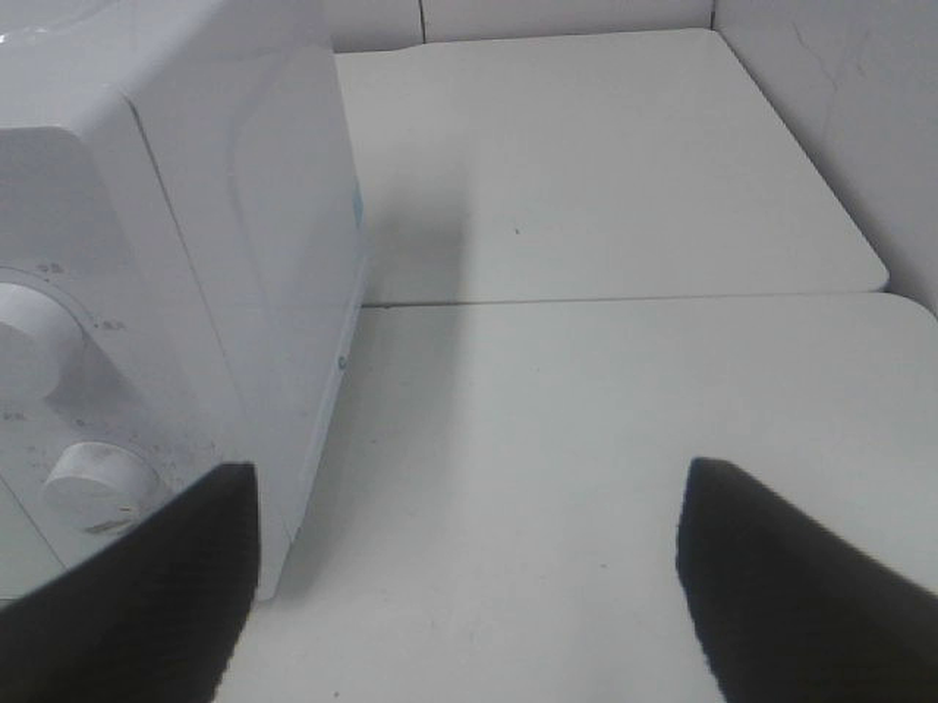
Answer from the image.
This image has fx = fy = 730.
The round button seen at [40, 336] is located seventeen centimetres from the end effector's fingertips.
